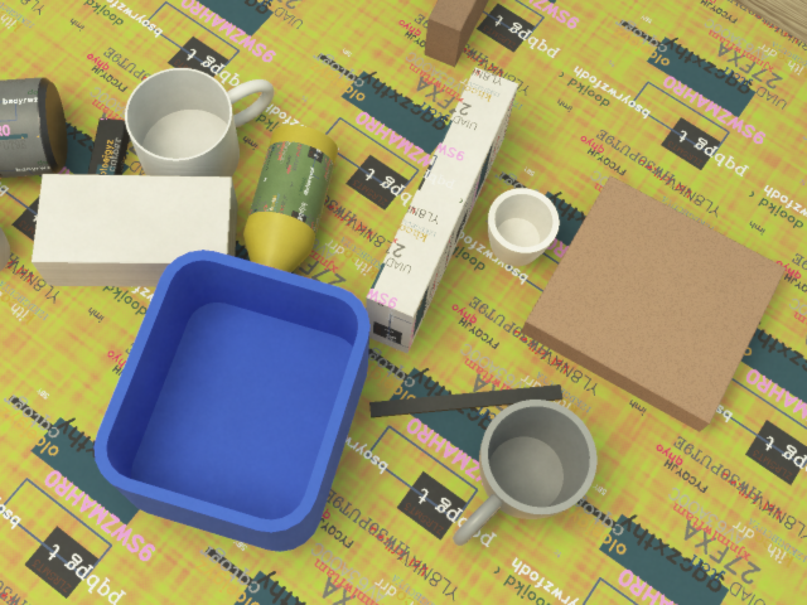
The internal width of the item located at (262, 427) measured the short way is 13 cm.
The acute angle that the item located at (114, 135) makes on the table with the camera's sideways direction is 85 degrees.
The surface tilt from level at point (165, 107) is 89 degrees.
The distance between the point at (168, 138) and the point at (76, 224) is 12 cm.
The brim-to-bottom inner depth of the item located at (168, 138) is 6 cm.
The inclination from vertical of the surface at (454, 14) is 90 degrees.
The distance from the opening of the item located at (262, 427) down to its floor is 8 cm.
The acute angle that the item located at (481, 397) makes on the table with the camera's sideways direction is 6 degrees.
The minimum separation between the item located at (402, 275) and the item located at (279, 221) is 6 cm.
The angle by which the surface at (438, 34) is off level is 90 degrees.
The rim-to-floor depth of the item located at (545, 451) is 6 cm.
